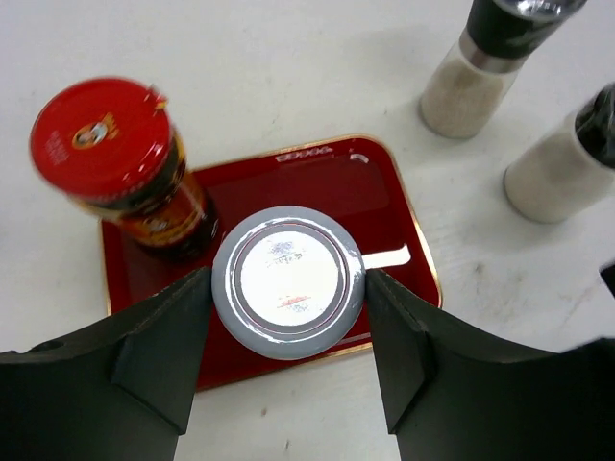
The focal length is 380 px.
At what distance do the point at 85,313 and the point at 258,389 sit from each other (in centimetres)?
14.5

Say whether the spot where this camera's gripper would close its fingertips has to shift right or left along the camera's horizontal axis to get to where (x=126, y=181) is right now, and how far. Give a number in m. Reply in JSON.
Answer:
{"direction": "left", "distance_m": 0.076}

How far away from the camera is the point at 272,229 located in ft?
0.50

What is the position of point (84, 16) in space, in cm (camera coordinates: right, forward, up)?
(-21.8, 37.4, 22.1)

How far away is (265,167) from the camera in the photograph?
31.3 cm

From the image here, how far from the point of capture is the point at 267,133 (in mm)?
335

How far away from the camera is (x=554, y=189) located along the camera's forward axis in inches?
10.61

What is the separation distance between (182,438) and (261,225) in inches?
7.63

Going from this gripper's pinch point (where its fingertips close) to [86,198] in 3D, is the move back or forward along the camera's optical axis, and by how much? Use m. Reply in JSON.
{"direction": "forward", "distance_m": 0.023}

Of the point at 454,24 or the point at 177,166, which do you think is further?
the point at 454,24

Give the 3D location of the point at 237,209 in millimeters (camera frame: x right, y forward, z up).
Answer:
(-52, 309, 21)

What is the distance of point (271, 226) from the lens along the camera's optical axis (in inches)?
5.97

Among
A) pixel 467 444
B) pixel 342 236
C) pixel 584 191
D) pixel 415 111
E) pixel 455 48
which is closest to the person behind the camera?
pixel 467 444

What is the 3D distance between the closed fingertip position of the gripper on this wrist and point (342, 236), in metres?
0.03

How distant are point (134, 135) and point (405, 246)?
212 mm

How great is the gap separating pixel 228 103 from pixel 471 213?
237 mm

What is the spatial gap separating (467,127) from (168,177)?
0.26 m

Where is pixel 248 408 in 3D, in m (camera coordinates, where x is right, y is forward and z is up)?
(-0.037, 0.267, -0.124)

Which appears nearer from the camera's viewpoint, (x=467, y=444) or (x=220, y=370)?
(x=467, y=444)

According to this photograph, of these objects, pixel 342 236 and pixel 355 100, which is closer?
pixel 342 236

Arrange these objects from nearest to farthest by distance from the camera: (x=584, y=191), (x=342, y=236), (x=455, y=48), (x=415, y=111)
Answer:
(x=342, y=236) → (x=584, y=191) → (x=455, y=48) → (x=415, y=111)

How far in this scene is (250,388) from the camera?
27.1cm

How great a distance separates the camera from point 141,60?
0.36 metres

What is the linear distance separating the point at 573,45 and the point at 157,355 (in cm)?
47.4

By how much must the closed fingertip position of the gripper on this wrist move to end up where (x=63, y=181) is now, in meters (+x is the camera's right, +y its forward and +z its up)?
(-0.103, 0.020, 0.041)

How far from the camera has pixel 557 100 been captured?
0.35 m

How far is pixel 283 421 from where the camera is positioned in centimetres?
26.5
